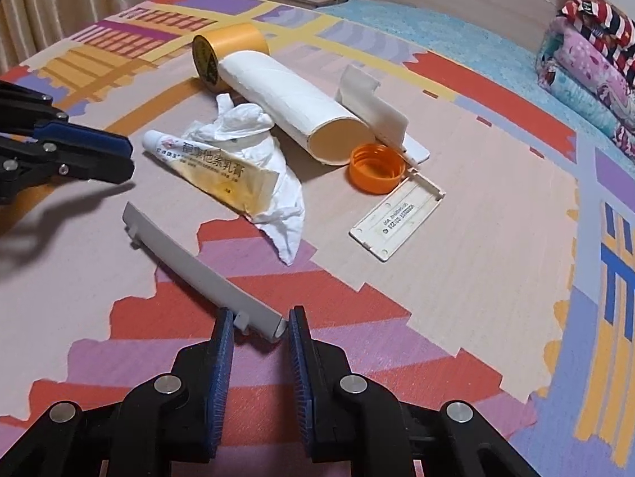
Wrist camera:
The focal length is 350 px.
From the viewpoint of someone facing the lens, which side is the yellow tape roll @ (x=227, y=50) on when compared to the orange cap @ (x=376, y=167), right or left?
Options: left | right
right
Does nudging the yellow tape roll @ (x=227, y=50) on its right side, as the camera sees it, move it closer or farther, relative to the orange cap @ (x=376, y=167)?
Options: closer | farther
farther
After rotating the image 180 degrees, would the yellow ointment tube @ (x=206, y=166) be shown higher than the grey plastic strip @ (x=206, y=273)?
Options: no | yes
no
